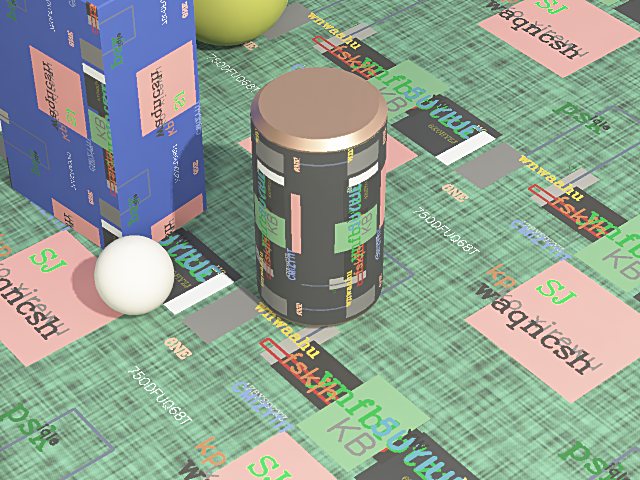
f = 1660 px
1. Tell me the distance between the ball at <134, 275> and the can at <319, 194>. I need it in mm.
110 mm
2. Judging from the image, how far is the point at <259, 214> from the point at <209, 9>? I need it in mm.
217 mm
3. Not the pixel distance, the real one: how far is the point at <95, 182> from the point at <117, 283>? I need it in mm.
63 mm
